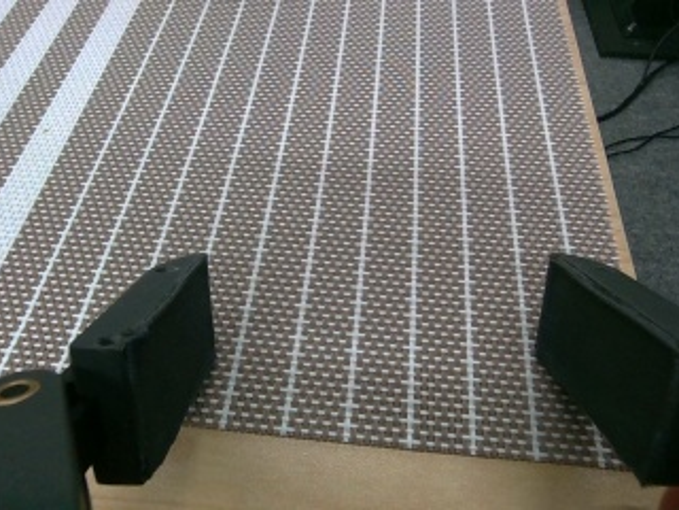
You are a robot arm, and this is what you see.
What's the depth of the point at (508, 232) in this frame? No need to be exact. Spell it out. twelve centimetres
For the point at (378, 143) and the point at (673, 317), how much farther from the camera is the first? No need to be exact. Spell it out. seven centimetres
Find the distance between the point at (637, 164) and the camera. No need to be exact. Spell it out. ninety-nine centimetres
